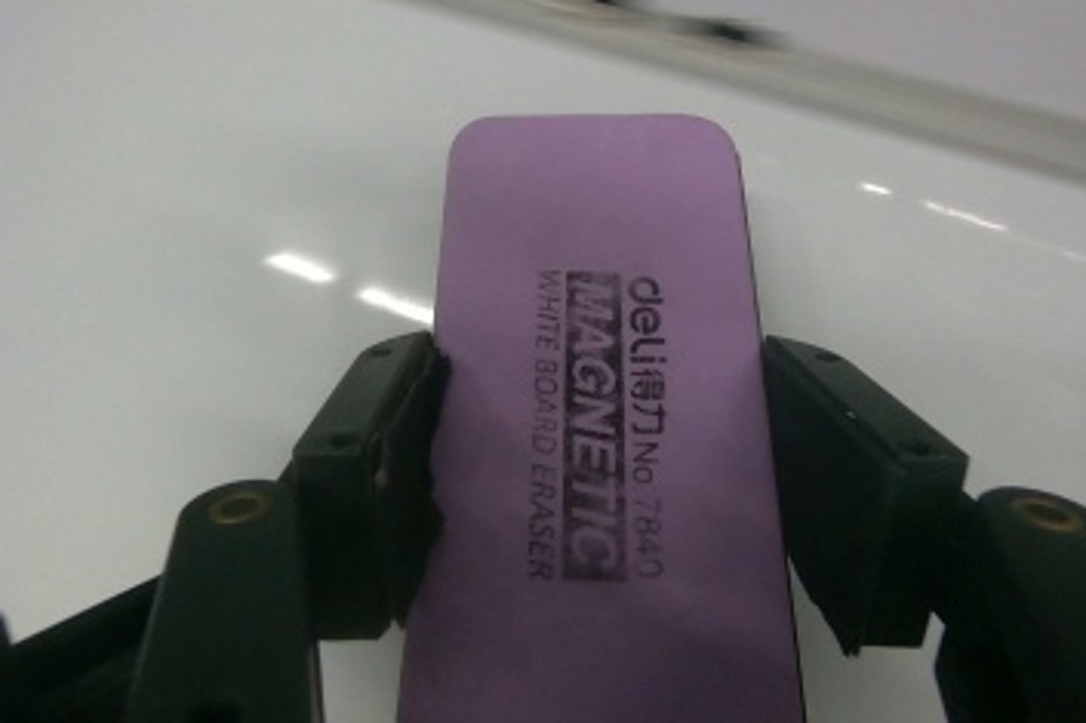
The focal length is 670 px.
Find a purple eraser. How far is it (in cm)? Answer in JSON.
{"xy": [604, 607], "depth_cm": 7.6}
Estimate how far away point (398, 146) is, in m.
0.151
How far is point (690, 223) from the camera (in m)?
0.095
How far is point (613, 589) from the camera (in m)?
0.077
